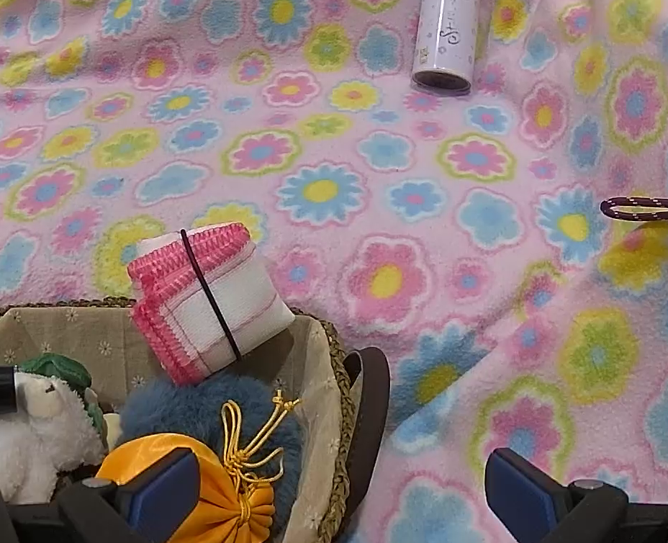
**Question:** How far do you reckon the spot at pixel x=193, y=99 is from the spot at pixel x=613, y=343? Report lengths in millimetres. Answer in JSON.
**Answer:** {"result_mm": 455}

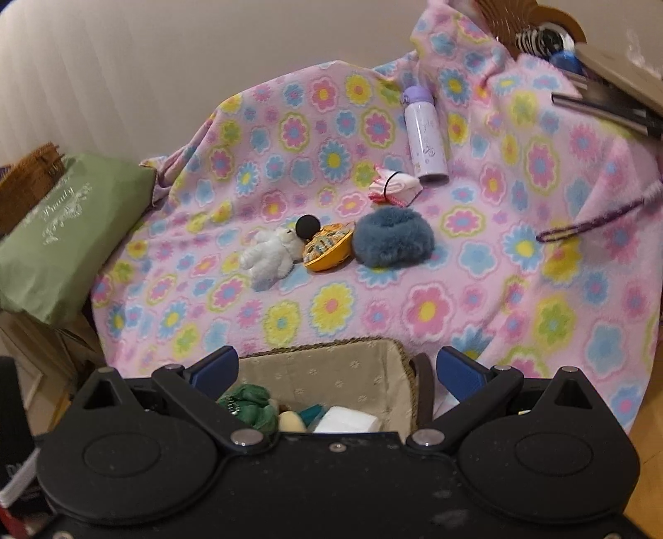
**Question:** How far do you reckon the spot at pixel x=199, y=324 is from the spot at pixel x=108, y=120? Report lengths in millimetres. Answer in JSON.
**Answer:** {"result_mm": 668}

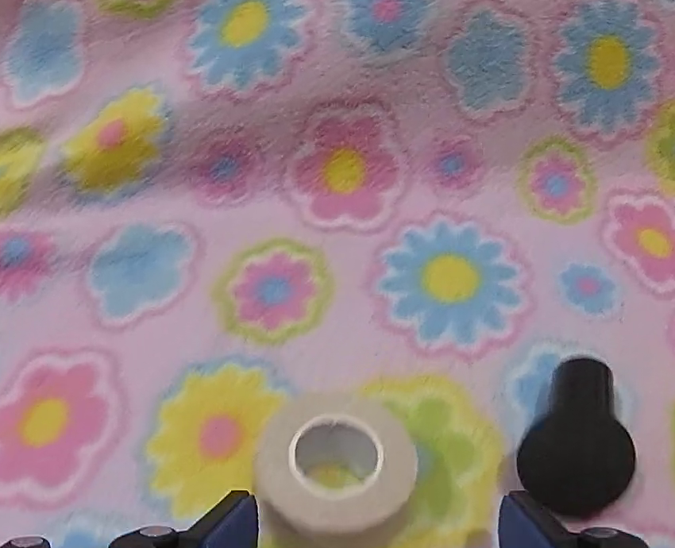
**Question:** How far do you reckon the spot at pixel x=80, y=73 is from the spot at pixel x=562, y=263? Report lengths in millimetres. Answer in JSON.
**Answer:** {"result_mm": 267}

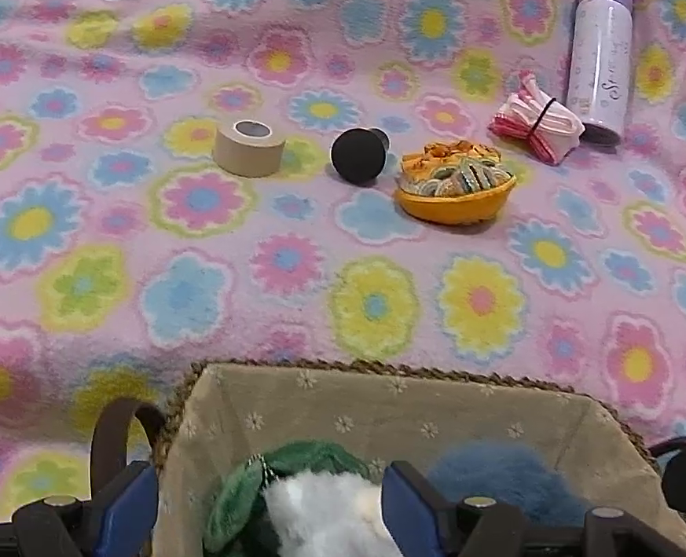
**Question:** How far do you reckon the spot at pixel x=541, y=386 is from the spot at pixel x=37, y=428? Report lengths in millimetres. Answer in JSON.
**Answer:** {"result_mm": 276}

